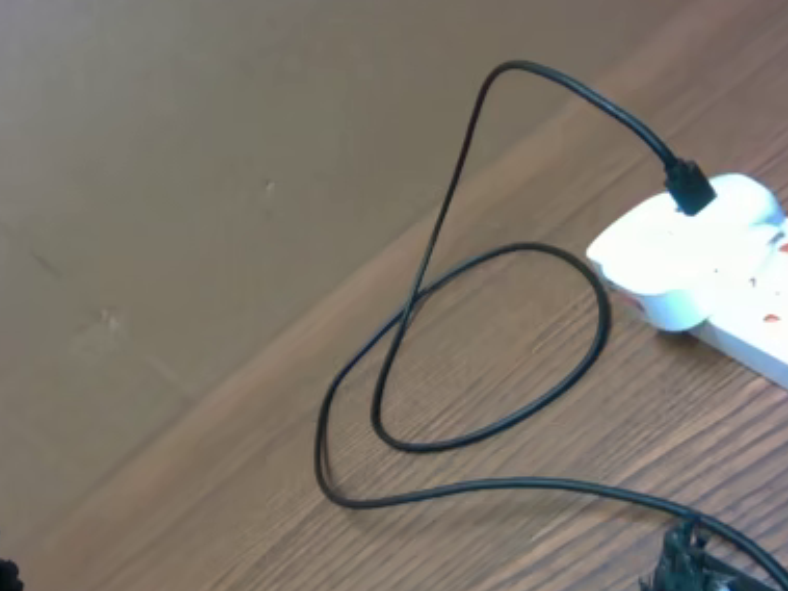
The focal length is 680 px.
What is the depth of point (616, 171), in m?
0.461
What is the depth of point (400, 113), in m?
0.595
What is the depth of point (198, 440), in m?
0.599
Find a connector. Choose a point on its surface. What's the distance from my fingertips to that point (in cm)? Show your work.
Where the fingertips would meet: at (325, 576), depth ~ 9.5 cm
Connector: at (687, 182), depth ~ 27.7 cm
Ahead = object depth - fingertip depth = 27.7 - 9.5 = 18.2 cm
Right of the fingertips ~ 14.9 cm
Down from the fingertips ~ -9.5 cm
Straight-line distance = sqrt(ahead**2 + right**2 + down**2) = sqrt(18.2**2 + 14.9**2 + (-9.5)**2) = 25.4 cm
